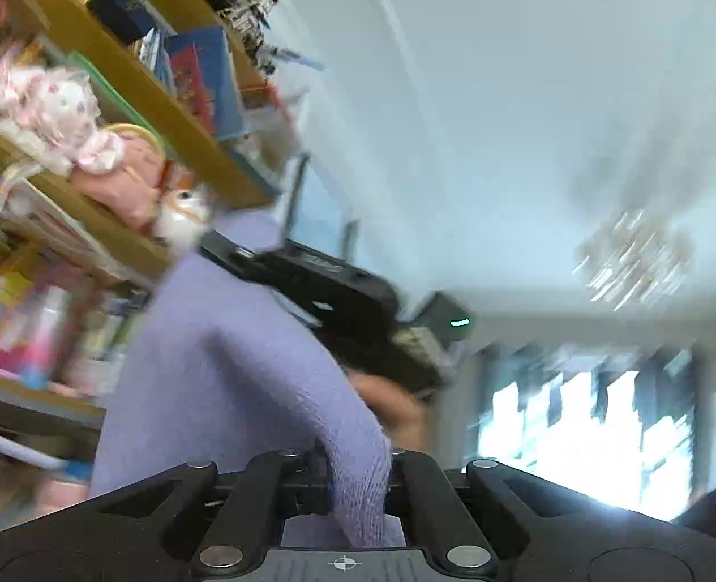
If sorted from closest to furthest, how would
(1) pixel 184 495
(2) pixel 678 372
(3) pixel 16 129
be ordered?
(1) pixel 184 495
(3) pixel 16 129
(2) pixel 678 372

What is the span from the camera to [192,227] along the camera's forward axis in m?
0.72

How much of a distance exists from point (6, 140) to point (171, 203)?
332mm

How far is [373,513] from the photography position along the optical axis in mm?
92

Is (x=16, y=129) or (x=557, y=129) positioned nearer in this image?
(x=16, y=129)

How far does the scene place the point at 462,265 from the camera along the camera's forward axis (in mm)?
3114

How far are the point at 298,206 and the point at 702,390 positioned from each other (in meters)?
3.75

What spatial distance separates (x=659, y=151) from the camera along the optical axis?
1.72 metres

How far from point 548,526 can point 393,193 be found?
2608 mm

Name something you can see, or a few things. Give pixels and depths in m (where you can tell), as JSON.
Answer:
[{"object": "shelves", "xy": [63, 178], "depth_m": 0.476}, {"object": "purple sock", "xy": [233, 369]}]

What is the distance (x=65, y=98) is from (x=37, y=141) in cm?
7.7

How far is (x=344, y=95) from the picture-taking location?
1.97 meters

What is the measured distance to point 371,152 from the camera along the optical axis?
90.72 inches

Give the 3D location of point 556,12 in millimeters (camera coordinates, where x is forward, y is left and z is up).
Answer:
(1325, -815, 1168)

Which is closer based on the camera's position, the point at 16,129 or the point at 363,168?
the point at 16,129

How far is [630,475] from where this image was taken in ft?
10.17

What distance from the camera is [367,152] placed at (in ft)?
7.55

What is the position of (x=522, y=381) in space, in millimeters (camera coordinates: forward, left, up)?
(3879, -1629, -862)
